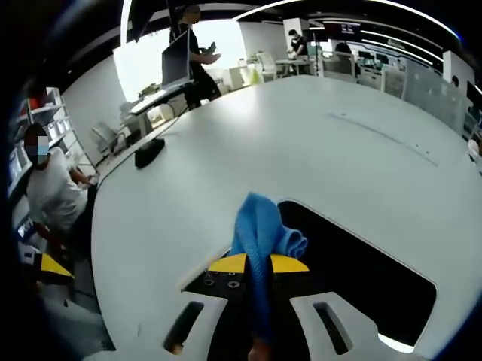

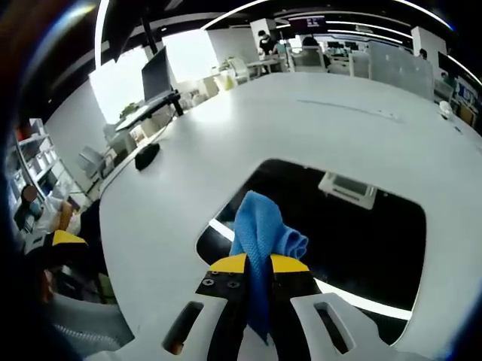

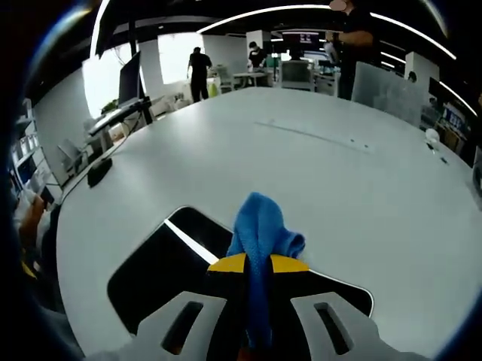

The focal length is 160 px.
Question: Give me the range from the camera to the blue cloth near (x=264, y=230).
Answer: 11.5 centimeters

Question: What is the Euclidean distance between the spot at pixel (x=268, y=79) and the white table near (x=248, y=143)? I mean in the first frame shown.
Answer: 344.4 centimeters

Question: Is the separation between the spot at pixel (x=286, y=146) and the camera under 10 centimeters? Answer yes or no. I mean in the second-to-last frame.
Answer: no

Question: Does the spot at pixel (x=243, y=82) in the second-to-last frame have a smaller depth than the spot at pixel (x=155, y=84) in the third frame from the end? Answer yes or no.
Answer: no

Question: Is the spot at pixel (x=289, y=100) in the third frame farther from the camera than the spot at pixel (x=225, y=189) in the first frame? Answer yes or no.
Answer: yes

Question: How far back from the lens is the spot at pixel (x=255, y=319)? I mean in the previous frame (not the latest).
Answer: 7.2 centimeters

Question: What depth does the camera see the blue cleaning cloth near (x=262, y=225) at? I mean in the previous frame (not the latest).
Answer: 11.6 centimeters

